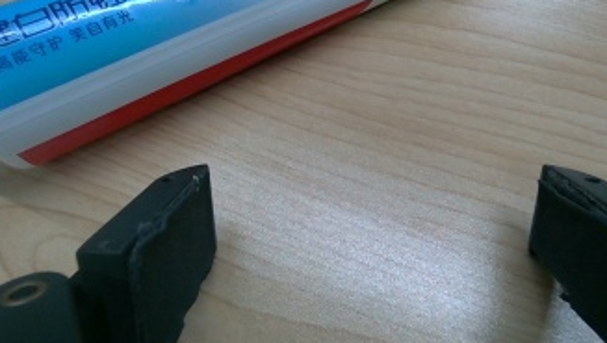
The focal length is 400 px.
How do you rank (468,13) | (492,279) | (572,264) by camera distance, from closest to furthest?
1. (572,264)
2. (492,279)
3. (468,13)

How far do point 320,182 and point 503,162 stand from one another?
5.3 cm

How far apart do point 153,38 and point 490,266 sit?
0.10 meters

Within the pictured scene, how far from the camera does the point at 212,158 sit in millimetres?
119

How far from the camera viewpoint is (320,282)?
3.94 inches

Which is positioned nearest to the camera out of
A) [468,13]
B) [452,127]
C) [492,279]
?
[492,279]

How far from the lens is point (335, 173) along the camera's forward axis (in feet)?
0.37

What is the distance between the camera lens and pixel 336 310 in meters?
0.10

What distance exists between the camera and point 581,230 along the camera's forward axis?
6.8 cm

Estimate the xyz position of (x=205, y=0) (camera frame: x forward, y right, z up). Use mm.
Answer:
(107, -26, 45)

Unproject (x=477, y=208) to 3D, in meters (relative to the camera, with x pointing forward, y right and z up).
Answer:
(0.105, 0.047, -0.010)

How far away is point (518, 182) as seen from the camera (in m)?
0.11

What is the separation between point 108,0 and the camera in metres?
0.10

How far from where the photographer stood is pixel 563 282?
7.5 centimetres

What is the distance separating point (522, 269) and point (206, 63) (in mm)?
99

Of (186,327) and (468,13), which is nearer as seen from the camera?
(186,327)

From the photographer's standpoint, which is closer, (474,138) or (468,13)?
(474,138)

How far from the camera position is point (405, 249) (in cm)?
10.2

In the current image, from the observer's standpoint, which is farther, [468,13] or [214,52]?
[468,13]

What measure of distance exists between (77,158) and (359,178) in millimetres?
82

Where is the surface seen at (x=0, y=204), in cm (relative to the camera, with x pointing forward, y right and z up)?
(11.8, -8.3, -0.9)

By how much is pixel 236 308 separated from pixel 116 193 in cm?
4.8

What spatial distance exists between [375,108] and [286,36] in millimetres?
35
